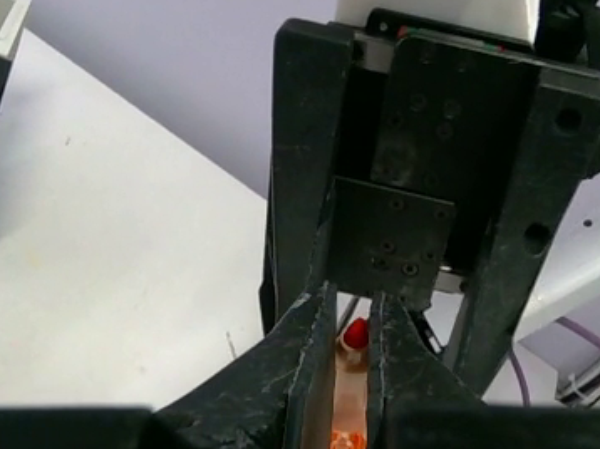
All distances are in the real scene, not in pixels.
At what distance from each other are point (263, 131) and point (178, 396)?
1.192ft

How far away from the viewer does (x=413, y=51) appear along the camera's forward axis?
0.176 metres

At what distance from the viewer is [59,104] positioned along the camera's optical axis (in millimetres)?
734

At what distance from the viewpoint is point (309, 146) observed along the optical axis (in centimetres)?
18.2

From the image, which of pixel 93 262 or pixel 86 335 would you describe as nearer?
pixel 86 335

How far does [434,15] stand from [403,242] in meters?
0.068

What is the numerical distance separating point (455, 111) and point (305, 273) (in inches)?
2.44

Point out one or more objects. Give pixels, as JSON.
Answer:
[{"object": "highlighter", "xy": [342, 436]}]

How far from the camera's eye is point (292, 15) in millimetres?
722

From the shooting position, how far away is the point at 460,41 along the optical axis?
0.587ft

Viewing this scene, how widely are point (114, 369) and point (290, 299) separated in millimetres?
377

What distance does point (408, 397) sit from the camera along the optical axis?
0.084 metres

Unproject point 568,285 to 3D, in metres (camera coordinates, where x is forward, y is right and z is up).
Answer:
(0.471, 0.200, -0.046)

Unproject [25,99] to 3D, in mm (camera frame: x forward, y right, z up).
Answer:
(715, -280, 129)

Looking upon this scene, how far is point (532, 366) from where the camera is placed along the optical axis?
786 mm

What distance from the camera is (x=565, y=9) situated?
0.238m

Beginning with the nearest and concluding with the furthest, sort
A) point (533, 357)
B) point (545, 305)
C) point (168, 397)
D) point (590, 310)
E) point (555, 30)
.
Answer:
1. point (555, 30)
2. point (545, 305)
3. point (168, 397)
4. point (590, 310)
5. point (533, 357)

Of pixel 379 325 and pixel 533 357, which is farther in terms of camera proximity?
pixel 533 357
